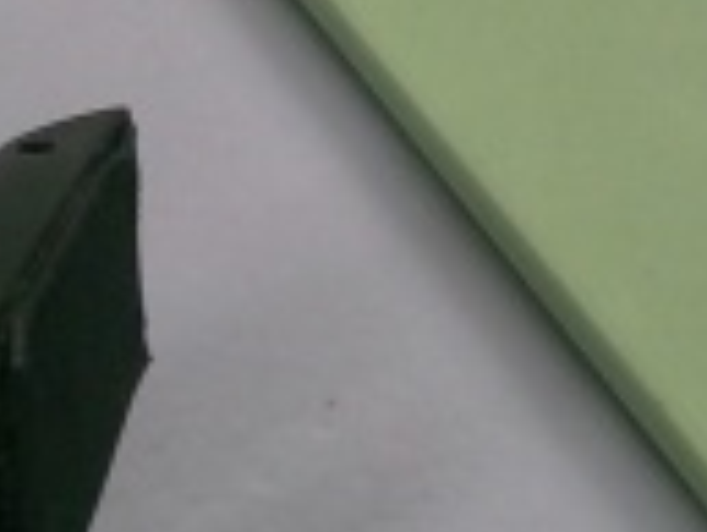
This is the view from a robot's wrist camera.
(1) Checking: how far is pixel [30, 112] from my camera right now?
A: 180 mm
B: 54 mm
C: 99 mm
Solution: A
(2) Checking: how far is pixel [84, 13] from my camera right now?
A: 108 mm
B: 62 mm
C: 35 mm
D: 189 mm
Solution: D
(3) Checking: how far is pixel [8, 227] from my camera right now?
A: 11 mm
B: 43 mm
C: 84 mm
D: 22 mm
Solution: C
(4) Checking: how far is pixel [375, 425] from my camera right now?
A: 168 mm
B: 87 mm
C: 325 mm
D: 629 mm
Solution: A
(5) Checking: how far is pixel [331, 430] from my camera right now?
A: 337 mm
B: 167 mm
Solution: B
